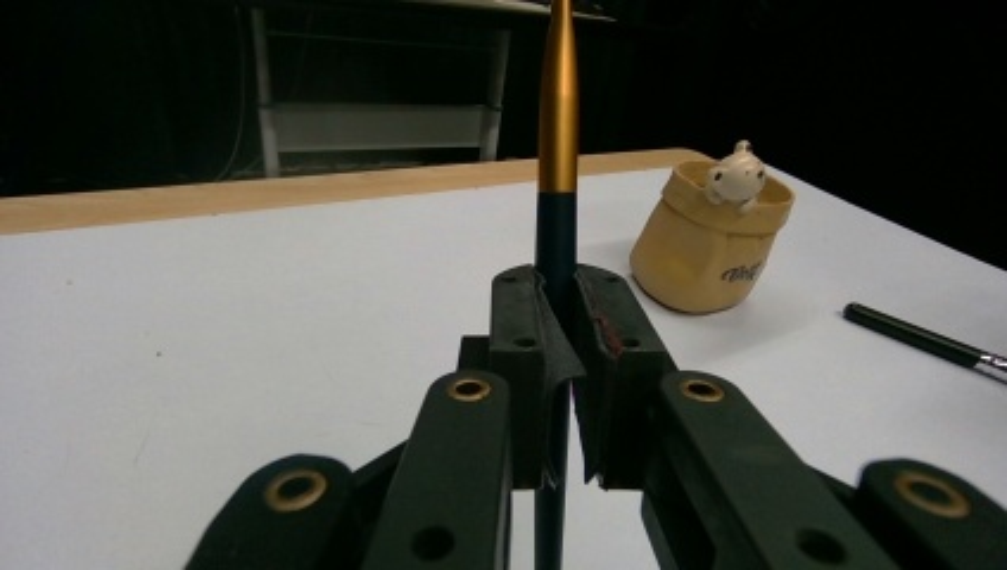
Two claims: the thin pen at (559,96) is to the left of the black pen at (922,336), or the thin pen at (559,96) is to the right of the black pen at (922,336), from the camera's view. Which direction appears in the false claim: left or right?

Right

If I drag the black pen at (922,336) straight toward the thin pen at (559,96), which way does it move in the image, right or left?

Left

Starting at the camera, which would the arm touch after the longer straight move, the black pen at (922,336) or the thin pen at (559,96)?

The black pen

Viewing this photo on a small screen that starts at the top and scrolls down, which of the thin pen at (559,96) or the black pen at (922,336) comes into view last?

The black pen

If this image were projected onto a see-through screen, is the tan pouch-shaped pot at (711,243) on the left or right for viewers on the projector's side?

Right

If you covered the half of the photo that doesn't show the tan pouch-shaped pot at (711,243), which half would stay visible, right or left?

Right

